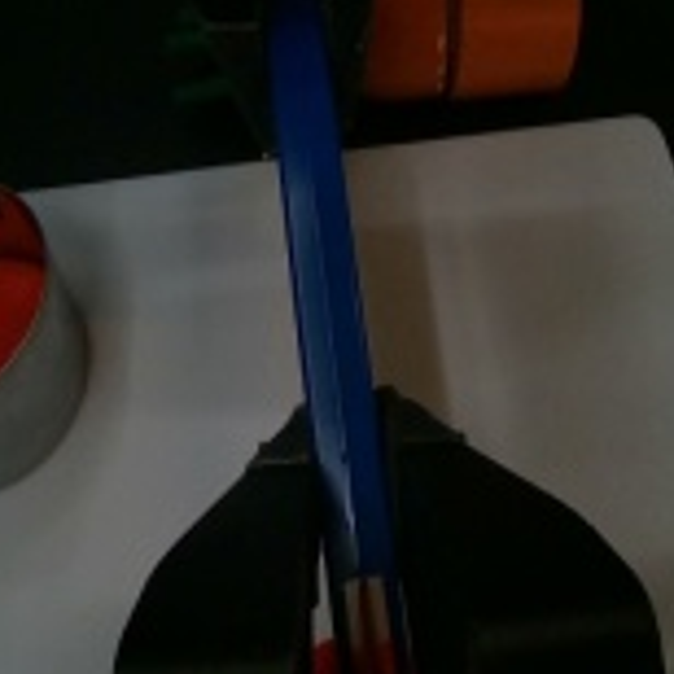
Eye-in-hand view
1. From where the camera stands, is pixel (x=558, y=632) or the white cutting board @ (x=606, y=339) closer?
Pixel (x=558, y=632) is in front.
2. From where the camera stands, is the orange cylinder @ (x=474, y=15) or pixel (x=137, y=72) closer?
The orange cylinder @ (x=474, y=15) is in front.
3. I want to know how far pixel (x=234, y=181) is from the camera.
The depth is 0.222 m.
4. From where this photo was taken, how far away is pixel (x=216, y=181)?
Its depth is about 0.222 m.
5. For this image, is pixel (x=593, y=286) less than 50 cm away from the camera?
yes
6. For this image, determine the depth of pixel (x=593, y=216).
Estimated at 0.214 m.
